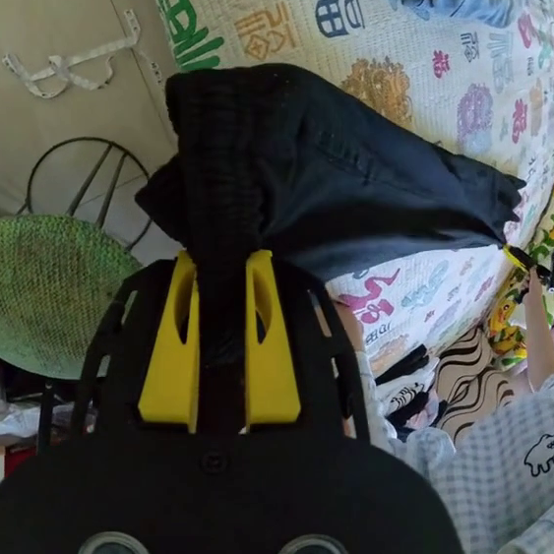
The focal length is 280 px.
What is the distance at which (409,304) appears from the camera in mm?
596

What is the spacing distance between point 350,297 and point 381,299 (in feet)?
0.30

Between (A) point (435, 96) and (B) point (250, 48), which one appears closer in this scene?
(B) point (250, 48)

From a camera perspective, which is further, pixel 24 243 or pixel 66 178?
pixel 66 178

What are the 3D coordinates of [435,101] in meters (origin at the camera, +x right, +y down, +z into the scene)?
(0.245, -0.240, 0.322)

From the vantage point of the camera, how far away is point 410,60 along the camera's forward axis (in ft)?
0.89

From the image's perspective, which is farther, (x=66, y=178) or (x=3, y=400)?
(x=66, y=178)

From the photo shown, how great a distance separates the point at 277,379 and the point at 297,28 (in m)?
0.29

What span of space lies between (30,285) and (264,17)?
0.39 m

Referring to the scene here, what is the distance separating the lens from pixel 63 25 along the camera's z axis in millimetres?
297

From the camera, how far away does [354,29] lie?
0.22 metres

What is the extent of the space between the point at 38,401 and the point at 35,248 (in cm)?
39.9

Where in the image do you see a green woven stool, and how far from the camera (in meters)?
(30, 290), 0.239 meters

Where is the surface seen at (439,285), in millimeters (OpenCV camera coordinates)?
(392, 29, 617)

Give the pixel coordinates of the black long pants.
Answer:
(337,166)

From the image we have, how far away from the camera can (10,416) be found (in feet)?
1.13

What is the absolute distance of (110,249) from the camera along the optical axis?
0.26m

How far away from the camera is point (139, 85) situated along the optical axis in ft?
1.52

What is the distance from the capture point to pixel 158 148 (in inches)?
22.62
